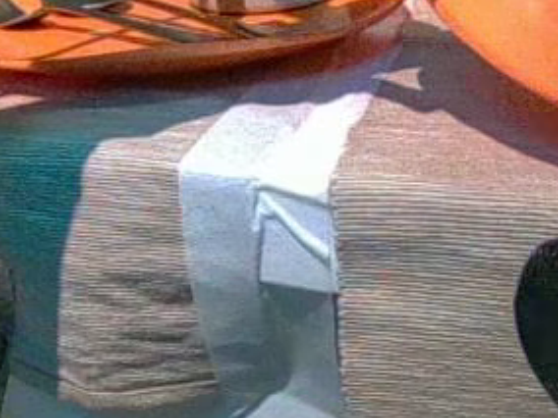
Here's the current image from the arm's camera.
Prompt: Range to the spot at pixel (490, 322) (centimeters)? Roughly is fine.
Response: 21 cm

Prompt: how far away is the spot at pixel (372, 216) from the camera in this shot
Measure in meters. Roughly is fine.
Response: 0.21 m

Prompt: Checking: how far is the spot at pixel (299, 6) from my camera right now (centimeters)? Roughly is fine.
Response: 38 cm

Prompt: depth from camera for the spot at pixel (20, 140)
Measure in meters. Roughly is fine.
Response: 0.25 m

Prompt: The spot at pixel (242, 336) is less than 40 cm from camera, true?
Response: yes

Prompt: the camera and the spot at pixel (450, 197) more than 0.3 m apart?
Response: no

